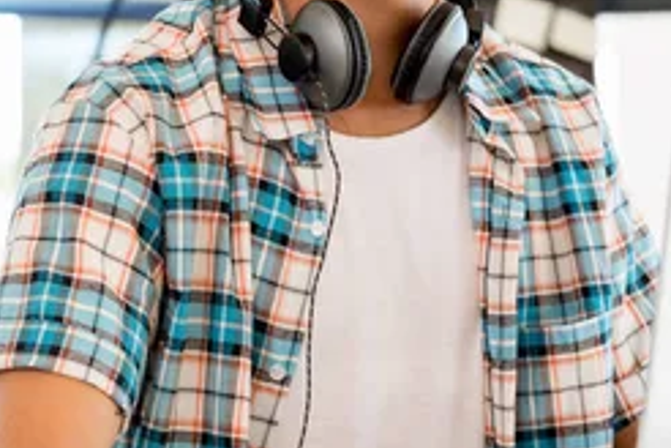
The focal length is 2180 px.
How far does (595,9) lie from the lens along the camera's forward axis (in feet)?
13.8

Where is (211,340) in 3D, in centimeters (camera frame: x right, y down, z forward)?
(-10, 9, 169)

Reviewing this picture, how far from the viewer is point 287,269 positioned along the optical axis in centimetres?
172

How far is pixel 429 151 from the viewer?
1.82 meters

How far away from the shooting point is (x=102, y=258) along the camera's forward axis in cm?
160

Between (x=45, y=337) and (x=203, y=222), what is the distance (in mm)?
206

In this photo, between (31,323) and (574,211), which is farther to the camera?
(574,211)

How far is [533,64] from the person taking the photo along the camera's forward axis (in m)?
1.91

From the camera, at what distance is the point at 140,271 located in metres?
1.65

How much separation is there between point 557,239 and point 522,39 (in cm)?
241

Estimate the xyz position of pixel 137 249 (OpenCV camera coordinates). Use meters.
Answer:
(-0.15, 0.02, 1.65)

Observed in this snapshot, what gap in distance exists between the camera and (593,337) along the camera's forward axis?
1.83 meters

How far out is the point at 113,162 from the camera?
1.63 metres

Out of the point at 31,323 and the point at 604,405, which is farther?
the point at 604,405

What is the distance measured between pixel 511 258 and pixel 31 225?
1.37ft

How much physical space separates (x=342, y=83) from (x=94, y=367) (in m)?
0.33

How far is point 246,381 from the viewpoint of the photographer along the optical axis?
1691 mm

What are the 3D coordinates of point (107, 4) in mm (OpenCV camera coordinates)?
(-460, -444, 4423)

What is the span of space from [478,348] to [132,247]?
0.32 m

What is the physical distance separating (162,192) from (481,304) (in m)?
0.29
